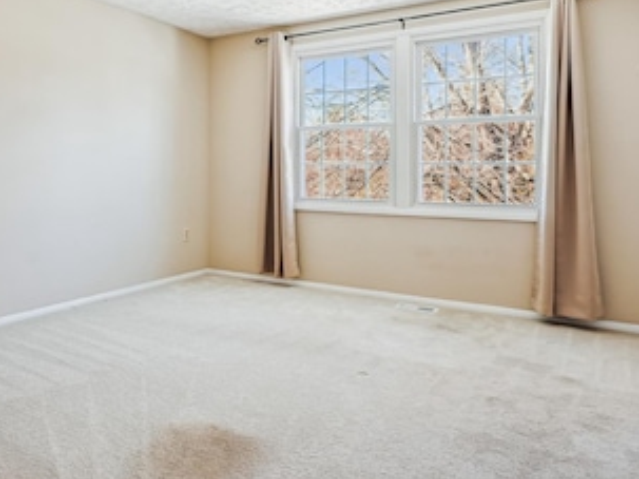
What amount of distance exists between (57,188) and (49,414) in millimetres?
2037

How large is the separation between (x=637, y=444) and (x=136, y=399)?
1.98 meters

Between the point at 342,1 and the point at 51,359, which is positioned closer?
the point at 51,359

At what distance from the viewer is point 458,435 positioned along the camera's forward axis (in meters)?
2.49

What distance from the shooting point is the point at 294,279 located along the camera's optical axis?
5.25m

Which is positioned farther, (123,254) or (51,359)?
(123,254)

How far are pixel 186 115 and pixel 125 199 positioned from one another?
43.8 inches

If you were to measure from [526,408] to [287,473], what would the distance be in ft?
4.04

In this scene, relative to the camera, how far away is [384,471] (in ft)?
7.11

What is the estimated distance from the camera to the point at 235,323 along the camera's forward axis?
3923mm

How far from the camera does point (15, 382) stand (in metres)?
2.65

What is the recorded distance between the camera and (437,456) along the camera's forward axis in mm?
2304

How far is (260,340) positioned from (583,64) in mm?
2808

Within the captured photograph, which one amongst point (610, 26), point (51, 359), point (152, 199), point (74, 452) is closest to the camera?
point (74, 452)

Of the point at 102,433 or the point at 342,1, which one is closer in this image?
the point at 102,433

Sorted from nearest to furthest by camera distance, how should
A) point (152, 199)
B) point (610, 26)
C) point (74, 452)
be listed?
point (74, 452) → point (610, 26) → point (152, 199)

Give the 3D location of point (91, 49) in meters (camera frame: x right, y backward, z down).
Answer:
(-1.75, -4.07, -1.45)

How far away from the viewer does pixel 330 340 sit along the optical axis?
367 centimetres

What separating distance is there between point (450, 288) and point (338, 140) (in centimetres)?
152

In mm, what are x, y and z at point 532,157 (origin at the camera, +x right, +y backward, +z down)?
(1483, -4535, -626)

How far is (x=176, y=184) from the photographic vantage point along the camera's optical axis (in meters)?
5.11

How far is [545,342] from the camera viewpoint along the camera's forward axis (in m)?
3.88

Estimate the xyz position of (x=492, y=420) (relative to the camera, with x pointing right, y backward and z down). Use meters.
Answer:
(0.67, -2.67, 0.72)
